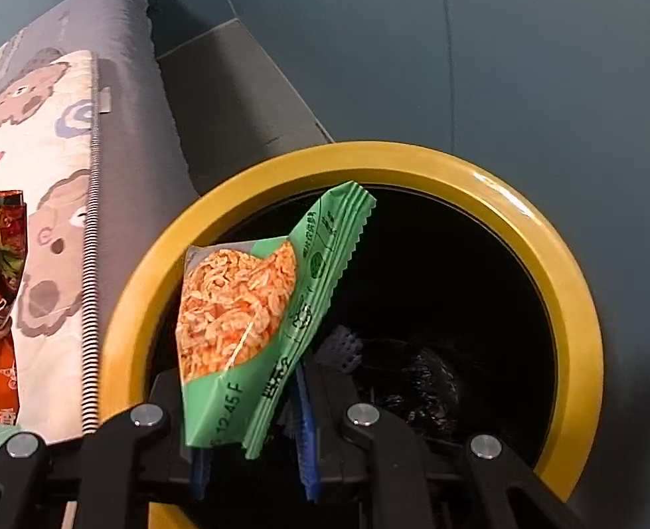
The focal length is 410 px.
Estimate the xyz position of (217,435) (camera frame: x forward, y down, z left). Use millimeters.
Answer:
(72, 34, 20)

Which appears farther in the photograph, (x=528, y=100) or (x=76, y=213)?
(x=76, y=213)

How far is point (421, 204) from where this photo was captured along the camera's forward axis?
252 mm

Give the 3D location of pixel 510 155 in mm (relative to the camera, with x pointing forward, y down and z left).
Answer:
(316, -88, -162)

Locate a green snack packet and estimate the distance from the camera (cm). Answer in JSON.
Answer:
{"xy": [265, 314], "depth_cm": 8.6}

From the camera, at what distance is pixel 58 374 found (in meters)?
0.247

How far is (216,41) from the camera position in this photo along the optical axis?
1.456 meters

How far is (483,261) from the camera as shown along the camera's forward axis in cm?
24.5

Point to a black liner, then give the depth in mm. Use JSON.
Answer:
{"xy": [430, 370], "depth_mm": 402}

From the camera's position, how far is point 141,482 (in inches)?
2.45

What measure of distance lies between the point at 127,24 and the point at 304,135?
549 millimetres

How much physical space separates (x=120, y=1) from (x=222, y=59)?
0.535m

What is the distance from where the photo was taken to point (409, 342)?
0.410 m

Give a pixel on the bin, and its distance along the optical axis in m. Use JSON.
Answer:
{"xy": [577, 307], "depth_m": 0.178}

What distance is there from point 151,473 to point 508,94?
317 mm

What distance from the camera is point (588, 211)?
0.244 meters

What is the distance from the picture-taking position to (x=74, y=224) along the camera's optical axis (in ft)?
1.084

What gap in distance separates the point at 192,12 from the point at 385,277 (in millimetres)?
1646

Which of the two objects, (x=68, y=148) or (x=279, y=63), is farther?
(x=279, y=63)

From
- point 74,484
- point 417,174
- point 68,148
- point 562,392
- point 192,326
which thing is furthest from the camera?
point 68,148
